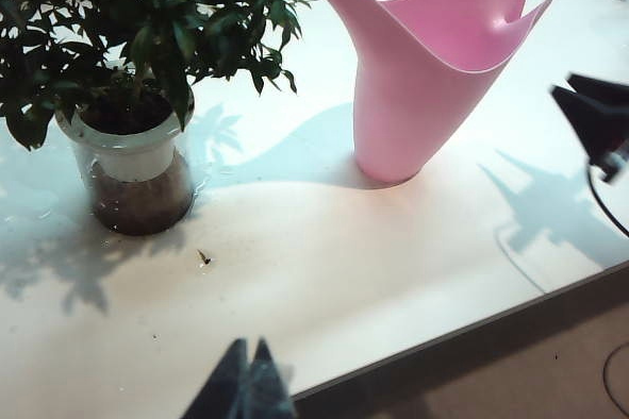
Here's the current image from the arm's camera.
What depth does the camera see the can at (417, 89) at?
1) 67.0 cm
2) 42.6 cm
2
Would a 50 cm advance of the TCP along its approach vector fall short of the small dark crumb at (202, 257)?
1) No
2) Yes
1
Find the left/right offset of the small dark crumb at (202, 257) relative to the tips of the gripper.
1) 8.7 cm to the left
2) 8.7 cm to the right
1
How far left or right of the fingertips is the can at (417, 89)?
1) 11.2 cm to the left
2) 11.2 cm to the right
2
